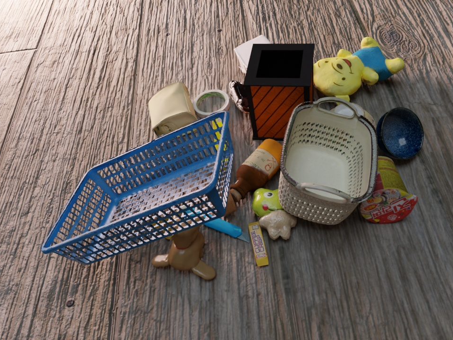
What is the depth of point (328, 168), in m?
0.789
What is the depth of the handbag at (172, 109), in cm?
107.6
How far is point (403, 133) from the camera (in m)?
0.920
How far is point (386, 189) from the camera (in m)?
0.818
